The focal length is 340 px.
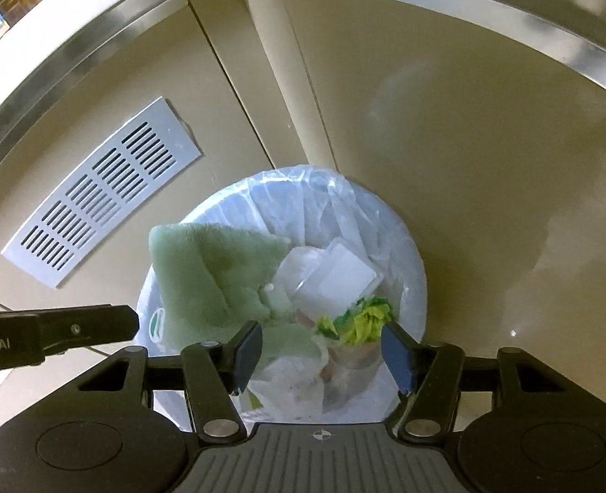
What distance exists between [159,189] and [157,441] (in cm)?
32.0

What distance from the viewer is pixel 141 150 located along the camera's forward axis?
29.0cm

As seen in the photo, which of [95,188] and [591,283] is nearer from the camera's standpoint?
[591,283]

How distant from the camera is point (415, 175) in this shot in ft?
0.724

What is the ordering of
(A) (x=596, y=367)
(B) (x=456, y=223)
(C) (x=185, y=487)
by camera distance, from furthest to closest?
(B) (x=456, y=223)
(A) (x=596, y=367)
(C) (x=185, y=487)

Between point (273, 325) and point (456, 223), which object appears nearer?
point (456, 223)

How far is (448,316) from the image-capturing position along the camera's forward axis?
317mm

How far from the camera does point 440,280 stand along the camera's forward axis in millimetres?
288

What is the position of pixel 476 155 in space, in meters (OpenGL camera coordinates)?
(0.086, 0.045, -0.151)

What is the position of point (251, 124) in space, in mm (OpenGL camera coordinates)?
(-56, 129, -349)

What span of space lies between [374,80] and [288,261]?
8.48 inches

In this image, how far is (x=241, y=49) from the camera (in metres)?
0.280

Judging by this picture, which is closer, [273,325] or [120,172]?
[273,325]

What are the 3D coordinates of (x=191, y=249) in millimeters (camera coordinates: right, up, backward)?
(-83, -2, -248)

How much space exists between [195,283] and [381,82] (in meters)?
0.183

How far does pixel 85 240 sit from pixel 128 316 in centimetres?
21.9

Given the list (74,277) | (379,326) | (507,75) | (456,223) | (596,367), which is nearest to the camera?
(507,75)

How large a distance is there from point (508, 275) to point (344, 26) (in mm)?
180

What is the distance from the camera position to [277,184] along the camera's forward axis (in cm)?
31.8

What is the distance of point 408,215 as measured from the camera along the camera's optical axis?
0.271 meters

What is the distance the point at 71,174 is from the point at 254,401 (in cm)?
25.5

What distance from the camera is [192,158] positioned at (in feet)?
1.085

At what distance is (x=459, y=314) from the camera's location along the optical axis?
29.2cm
